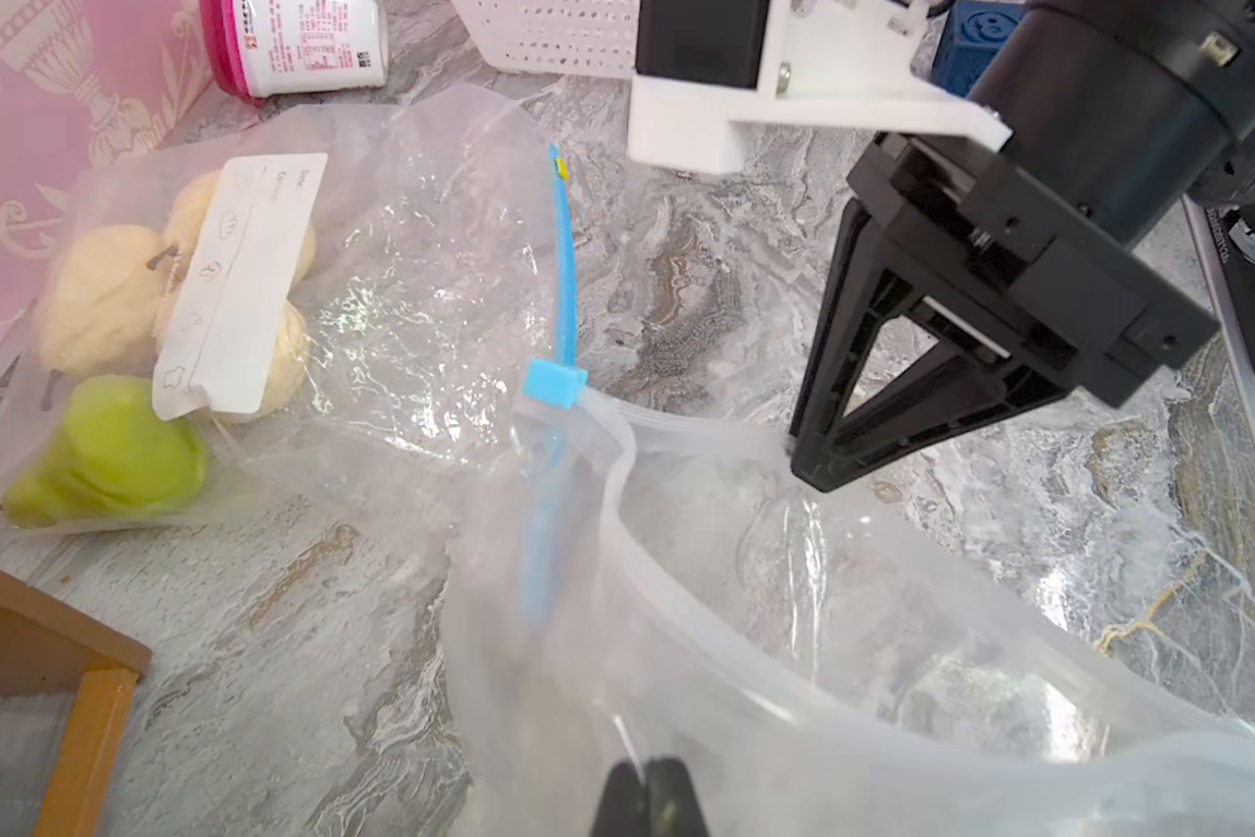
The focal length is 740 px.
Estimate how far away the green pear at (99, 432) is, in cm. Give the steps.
Actual size: about 6.1 cm
Opposite edges: (95, 377), (107, 517)
Size in pixels = sqrt((107 - 95)^2 + (517 - 377)^2) = 141 px
Distance from the camera = focal length * actual size / size in pixels = 740 * 6.1 / 141 = 32.0 cm
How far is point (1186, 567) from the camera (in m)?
0.351
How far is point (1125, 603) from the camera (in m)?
0.343
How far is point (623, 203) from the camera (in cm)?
49.8
